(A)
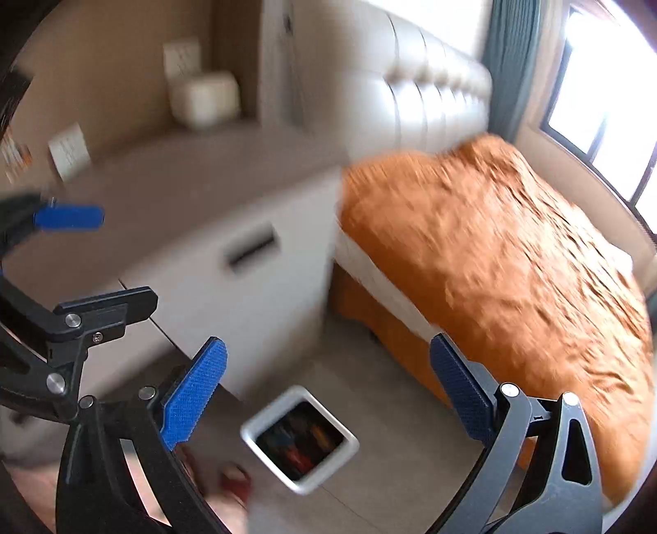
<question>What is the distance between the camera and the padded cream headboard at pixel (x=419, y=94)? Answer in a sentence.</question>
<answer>The camera is 27.2 inches from the padded cream headboard at pixel (x=419, y=94).</answer>
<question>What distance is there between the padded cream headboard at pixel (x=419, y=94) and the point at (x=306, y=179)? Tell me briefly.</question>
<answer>29.0 inches or so.</answer>
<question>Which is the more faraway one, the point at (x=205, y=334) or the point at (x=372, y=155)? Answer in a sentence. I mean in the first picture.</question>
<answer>That would be the point at (x=372, y=155).</answer>
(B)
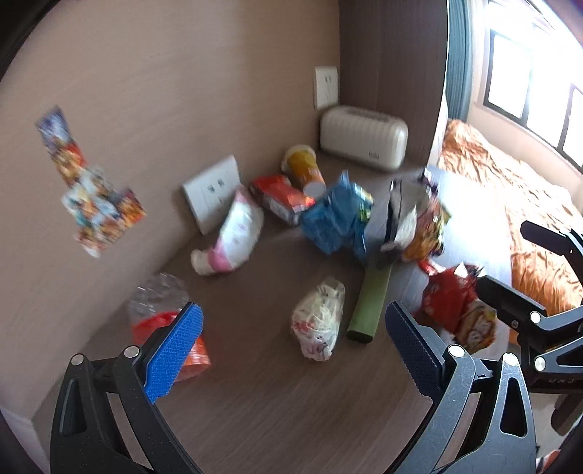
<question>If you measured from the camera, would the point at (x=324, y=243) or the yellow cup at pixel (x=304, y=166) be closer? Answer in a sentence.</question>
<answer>The closer one is the point at (x=324, y=243).</answer>
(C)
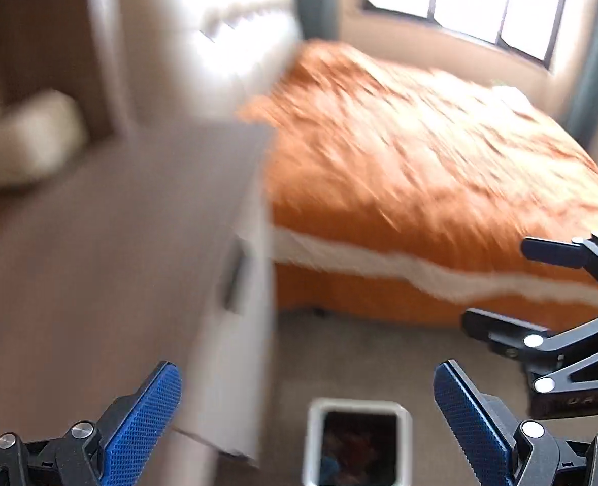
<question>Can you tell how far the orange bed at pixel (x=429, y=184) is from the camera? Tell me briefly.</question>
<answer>Roughly 30.1 inches from the viewpoint.</answer>
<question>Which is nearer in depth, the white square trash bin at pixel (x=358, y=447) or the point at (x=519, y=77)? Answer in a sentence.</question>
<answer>Pretty sure it's the white square trash bin at pixel (x=358, y=447).</answer>
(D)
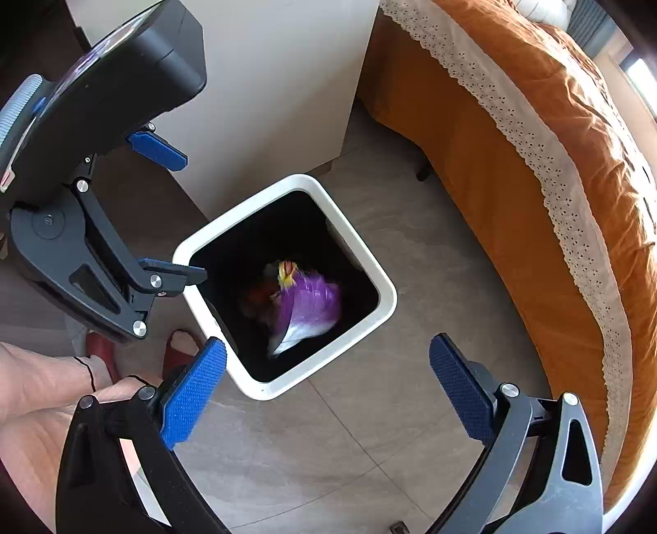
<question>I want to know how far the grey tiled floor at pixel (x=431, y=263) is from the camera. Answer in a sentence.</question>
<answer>It's about 22.9 inches away.</answer>
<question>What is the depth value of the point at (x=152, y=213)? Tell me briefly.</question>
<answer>21.4 inches.</answer>
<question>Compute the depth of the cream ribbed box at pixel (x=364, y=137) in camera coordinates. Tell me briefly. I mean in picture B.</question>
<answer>Roughly 14.5 inches.</answer>
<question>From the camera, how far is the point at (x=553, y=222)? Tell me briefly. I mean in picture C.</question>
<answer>27.7 inches or so.</answer>
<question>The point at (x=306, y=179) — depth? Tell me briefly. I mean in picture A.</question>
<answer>Looks like 11.4 inches.</answer>
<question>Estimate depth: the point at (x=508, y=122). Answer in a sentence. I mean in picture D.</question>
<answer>It's 10.3 inches away.</answer>
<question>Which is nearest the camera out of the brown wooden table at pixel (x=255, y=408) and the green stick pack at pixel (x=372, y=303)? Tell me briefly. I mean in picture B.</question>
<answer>Closer: the brown wooden table</answer>
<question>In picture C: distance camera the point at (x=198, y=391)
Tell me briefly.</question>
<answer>Roughly 6.2 inches.</answer>
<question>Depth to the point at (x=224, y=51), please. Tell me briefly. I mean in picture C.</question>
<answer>27.1 inches, roughly.</answer>
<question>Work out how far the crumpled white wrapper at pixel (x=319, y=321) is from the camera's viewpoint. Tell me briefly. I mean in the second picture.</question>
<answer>Roughly 6.8 inches from the viewpoint.</answer>
